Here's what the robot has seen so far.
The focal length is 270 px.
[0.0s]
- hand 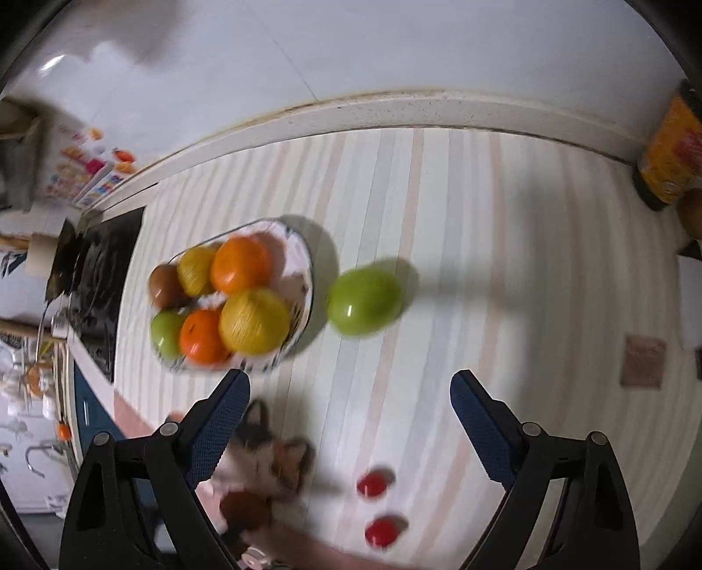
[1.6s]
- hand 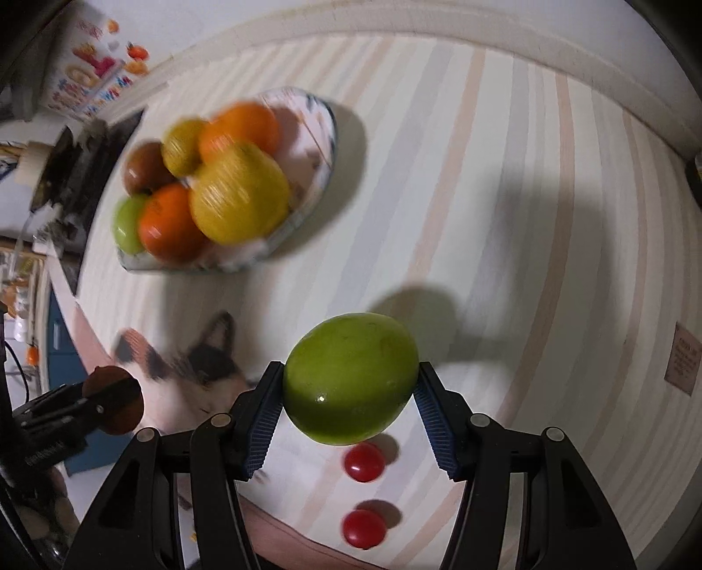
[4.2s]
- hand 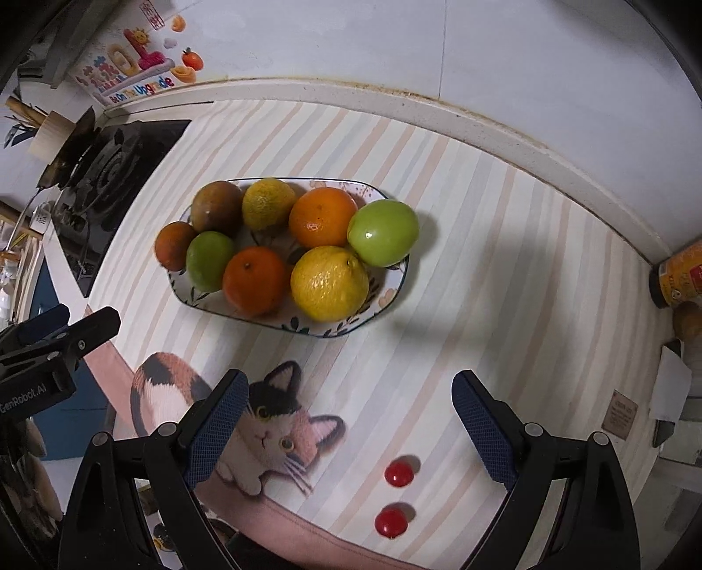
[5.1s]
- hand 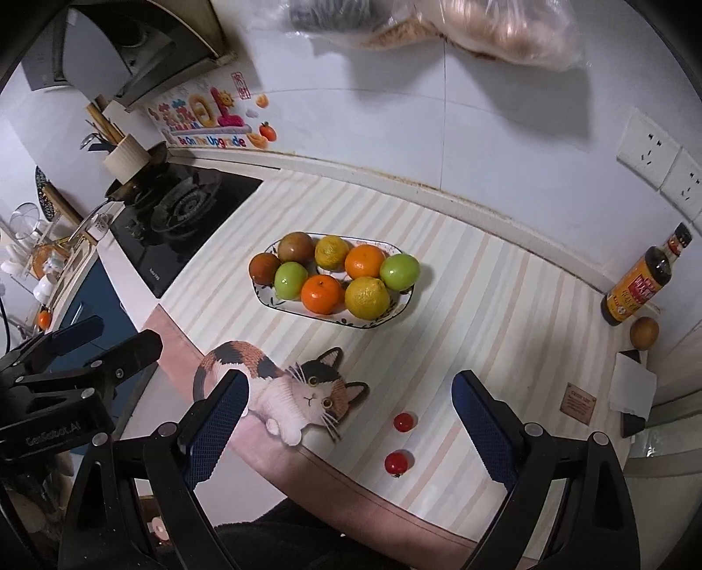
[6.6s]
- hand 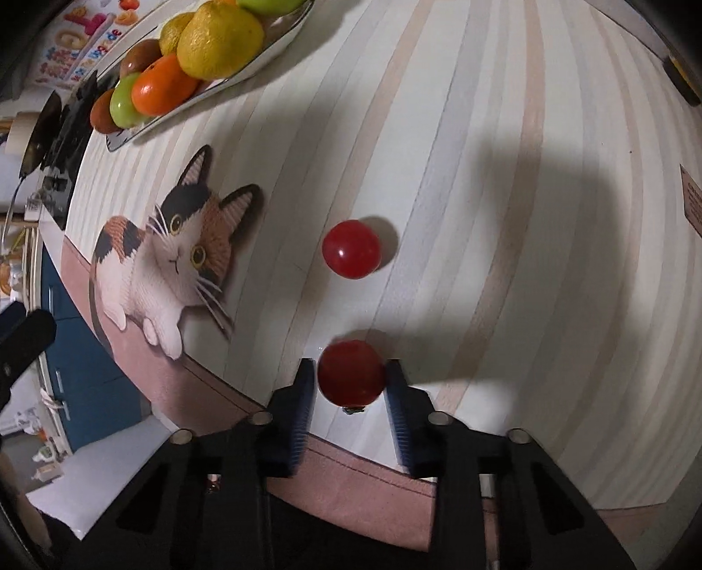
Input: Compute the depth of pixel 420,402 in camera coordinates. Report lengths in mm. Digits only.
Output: 88
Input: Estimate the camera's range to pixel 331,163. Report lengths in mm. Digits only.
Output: 133
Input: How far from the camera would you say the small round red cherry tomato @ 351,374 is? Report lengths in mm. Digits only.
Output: 110
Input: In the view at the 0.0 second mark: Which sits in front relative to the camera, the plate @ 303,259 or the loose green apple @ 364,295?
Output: loose green apple
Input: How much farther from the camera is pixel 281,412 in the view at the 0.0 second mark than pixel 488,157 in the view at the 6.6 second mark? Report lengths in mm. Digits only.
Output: 142
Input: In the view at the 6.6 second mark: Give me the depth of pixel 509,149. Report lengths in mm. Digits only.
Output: 107
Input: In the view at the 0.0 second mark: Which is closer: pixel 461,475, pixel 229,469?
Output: pixel 461,475
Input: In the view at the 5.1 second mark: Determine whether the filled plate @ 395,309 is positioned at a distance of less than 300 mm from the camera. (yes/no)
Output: no
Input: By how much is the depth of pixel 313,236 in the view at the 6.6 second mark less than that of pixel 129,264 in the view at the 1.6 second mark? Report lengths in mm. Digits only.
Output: 72
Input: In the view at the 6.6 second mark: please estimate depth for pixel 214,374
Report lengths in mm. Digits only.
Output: 165
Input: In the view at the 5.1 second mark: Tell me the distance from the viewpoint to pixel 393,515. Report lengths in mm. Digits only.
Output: 274
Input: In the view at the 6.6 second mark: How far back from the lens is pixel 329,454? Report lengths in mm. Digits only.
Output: 144
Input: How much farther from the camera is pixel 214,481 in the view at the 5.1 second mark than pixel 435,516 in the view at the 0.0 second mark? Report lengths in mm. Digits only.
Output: 796
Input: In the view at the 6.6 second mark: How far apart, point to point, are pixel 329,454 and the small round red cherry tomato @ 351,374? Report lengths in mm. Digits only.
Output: 73
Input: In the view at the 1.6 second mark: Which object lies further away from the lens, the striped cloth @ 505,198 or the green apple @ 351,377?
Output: striped cloth
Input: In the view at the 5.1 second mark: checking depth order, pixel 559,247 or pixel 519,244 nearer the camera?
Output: pixel 559,247
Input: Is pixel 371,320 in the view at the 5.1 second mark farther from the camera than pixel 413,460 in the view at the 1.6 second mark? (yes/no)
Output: yes
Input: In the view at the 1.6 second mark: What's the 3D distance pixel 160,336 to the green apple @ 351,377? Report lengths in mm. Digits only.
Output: 226
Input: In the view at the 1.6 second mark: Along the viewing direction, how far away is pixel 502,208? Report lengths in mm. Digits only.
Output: 144
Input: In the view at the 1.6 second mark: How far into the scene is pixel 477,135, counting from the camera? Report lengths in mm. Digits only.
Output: 152
